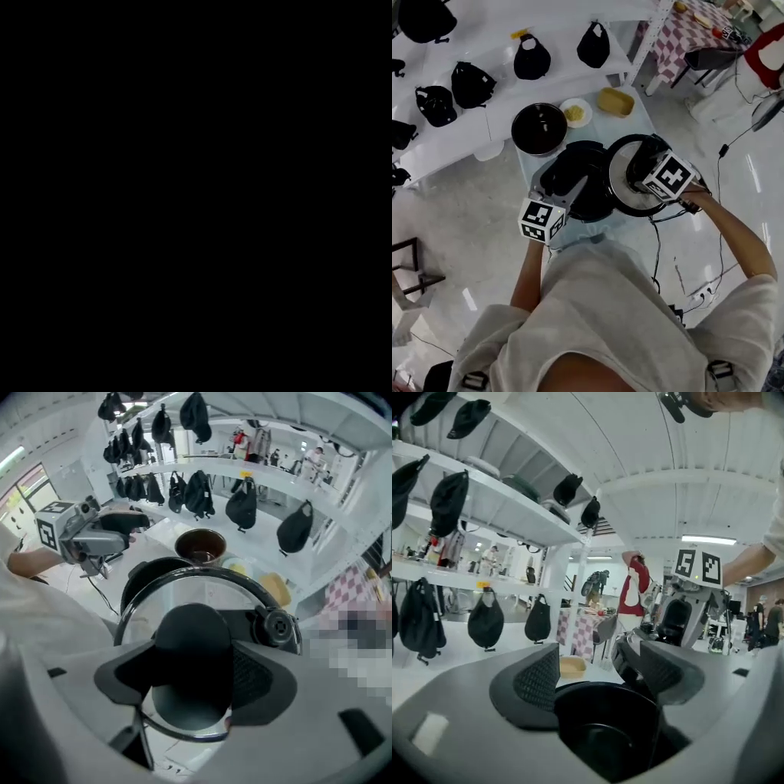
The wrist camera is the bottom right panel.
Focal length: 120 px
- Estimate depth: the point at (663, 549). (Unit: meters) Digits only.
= 3.26
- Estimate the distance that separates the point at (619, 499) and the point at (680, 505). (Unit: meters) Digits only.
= 1.19
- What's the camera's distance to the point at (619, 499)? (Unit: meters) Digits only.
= 1.90
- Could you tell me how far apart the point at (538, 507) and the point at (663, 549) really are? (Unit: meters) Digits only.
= 3.98
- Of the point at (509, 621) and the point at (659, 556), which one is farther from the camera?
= point at (659, 556)
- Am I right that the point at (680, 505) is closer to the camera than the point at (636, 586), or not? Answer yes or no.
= no
